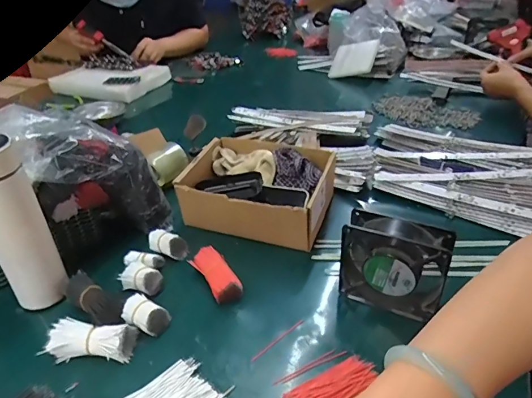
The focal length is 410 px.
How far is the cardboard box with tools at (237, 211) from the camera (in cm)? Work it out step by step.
Edges: (174, 180), (327, 210)
Actual size ≈ 25.7 cm
Apparent size = √((327 - 174)² + (210 - 180)²) = 156 px
Depth = focal length × actual size / apparent size = 410 × 25.7 / 156 = 67.5 cm
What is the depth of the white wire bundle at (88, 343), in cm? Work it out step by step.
Edges: (47, 334), (136, 345)
Actual size ≈ 10.3 cm
Apparent size = √((136 - 47)² + (345 - 334)²) = 90 px
Depth = focal length × actual size / apparent size = 410 × 10.3 / 90 = 46.9 cm
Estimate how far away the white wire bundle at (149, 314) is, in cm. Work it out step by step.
Edges: (124, 303), (168, 326)
Actual size ≈ 6.1 cm
Apparent size = √((168 - 124)² + (326 - 303)²) = 50 px
Depth = focal length × actual size / apparent size = 410 × 6.1 / 50 = 50.0 cm
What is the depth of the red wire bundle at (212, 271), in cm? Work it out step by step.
Edges: (200, 248), (237, 299)
Actual size ≈ 8.6 cm
Apparent size = √((237 - 200)² + (299 - 248)²) = 63 px
Depth = focal length × actual size / apparent size = 410 × 8.6 / 63 = 56.0 cm
